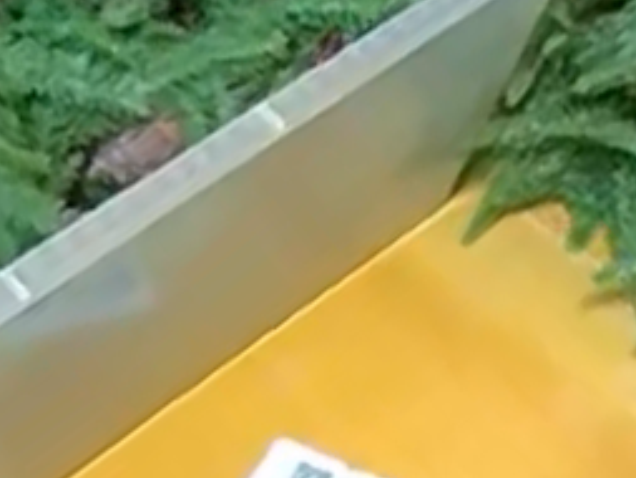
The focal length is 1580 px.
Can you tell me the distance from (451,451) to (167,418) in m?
0.088

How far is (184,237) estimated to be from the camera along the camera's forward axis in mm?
479

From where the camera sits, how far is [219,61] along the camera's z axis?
444 mm

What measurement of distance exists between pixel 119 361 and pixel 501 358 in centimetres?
12.3

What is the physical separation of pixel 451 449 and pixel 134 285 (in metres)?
0.109

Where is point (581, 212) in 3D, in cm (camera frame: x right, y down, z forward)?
(9.1, -0.9, 54.4)

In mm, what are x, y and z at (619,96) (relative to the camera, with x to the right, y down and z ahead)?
(97, -46, 513)

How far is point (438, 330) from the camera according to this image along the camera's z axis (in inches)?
20.44

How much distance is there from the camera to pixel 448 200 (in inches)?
21.67

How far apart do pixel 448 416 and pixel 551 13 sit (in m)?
0.130

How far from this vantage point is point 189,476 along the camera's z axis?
0.472 metres

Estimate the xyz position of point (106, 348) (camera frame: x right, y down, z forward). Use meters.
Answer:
(-0.065, 0.034, 0.485)

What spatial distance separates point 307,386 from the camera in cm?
50.1

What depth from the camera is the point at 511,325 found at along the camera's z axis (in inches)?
20.51

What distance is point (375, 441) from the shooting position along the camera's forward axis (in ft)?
1.594

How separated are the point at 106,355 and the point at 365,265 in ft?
0.329

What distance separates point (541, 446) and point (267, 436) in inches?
3.35

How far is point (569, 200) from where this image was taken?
546 mm
